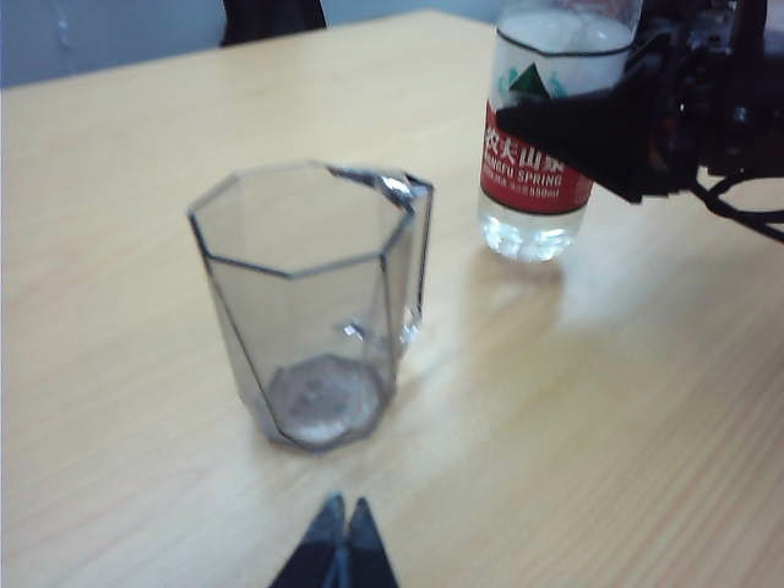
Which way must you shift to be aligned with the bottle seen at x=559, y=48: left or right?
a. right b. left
a. right
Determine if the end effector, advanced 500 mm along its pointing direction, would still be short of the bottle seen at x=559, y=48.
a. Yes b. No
b. No
